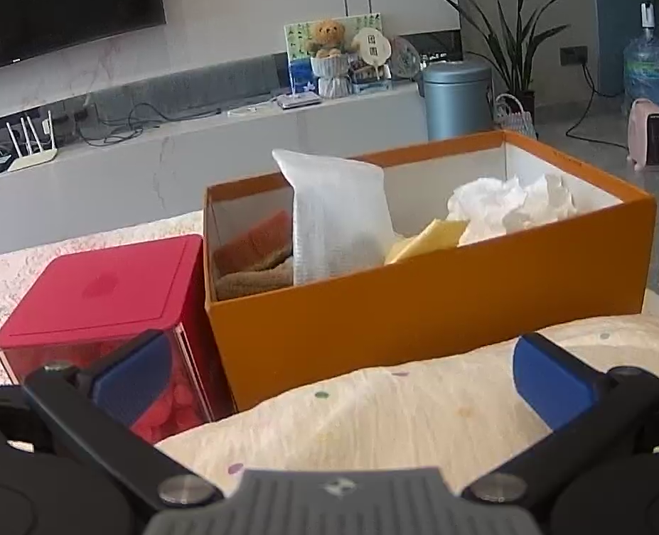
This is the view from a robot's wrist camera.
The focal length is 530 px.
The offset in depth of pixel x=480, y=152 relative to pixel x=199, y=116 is -1.38 m.
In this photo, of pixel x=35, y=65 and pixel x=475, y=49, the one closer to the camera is pixel x=35, y=65.
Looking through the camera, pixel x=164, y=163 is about 1.75 m away.
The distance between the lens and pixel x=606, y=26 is 2.06 m.
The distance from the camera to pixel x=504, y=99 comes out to 1.89 m.
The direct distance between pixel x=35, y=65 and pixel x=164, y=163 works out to 0.68 m.
